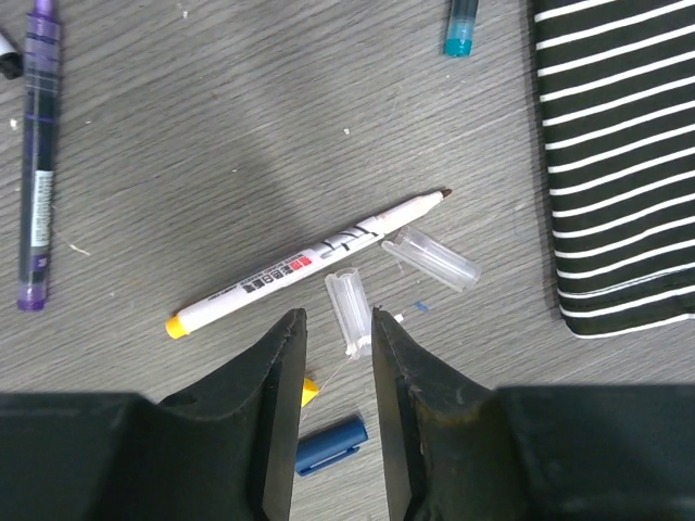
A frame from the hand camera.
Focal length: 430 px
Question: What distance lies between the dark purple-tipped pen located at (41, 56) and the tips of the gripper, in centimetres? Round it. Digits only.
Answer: 14

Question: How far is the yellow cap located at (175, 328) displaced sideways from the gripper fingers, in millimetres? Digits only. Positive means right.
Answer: -67

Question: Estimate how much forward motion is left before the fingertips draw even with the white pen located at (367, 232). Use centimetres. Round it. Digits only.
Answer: 4

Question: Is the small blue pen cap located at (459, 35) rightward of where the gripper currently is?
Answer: yes

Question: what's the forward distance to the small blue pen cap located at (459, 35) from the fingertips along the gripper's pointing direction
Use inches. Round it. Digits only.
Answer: 3

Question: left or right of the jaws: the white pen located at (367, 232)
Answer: right

